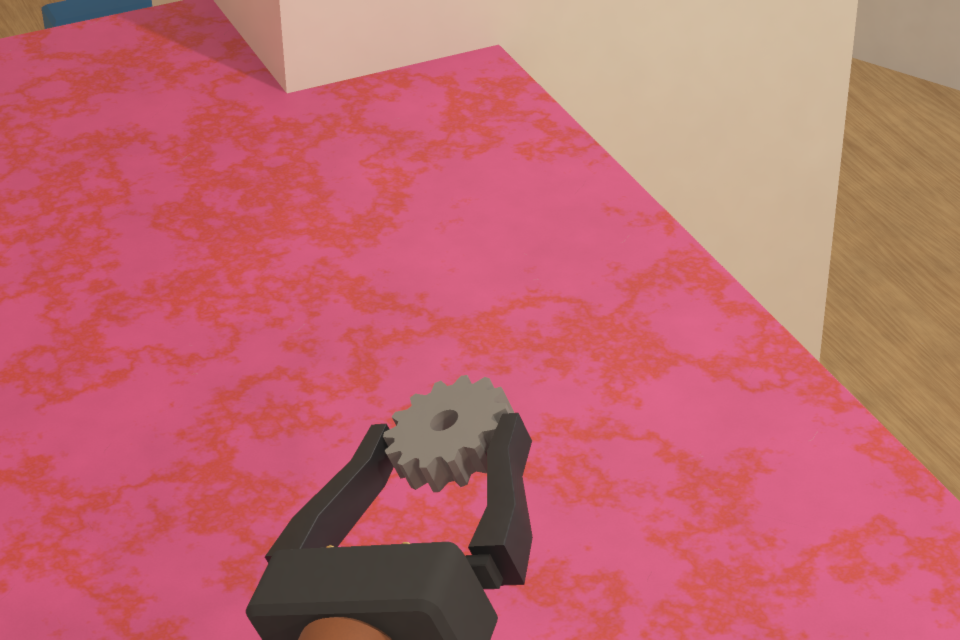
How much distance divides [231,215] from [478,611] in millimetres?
541

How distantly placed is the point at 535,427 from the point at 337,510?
26.4 cm

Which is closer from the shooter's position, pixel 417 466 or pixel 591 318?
pixel 417 466

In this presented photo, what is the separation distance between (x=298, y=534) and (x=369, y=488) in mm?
41

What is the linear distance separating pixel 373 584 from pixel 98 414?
0.380 meters

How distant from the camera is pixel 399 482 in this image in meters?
1.034

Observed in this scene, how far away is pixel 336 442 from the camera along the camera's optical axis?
1061 mm

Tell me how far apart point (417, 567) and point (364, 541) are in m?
0.257

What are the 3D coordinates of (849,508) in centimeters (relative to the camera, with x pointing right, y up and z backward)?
(18.7, -9.6, -101.2)

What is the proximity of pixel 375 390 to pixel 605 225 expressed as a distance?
0.212 m

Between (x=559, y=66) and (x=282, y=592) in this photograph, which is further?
(x=559, y=66)

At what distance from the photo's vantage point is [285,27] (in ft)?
4.399

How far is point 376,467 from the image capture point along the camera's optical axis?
83.6cm

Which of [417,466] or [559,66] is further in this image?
[559,66]

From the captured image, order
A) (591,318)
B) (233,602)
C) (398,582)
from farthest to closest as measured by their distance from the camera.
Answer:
(591,318), (233,602), (398,582)

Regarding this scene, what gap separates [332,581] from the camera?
75.5 cm

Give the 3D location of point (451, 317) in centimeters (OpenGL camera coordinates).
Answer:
(-1.6, 0.1, -115.2)

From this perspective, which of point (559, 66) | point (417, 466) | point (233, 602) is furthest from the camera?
point (559, 66)

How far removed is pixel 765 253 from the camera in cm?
164.9

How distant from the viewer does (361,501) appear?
831 millimetres

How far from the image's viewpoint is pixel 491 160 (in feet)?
4.243

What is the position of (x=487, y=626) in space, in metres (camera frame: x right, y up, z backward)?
(0.003, -0.117, -0.761)

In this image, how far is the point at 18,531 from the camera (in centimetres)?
100.7
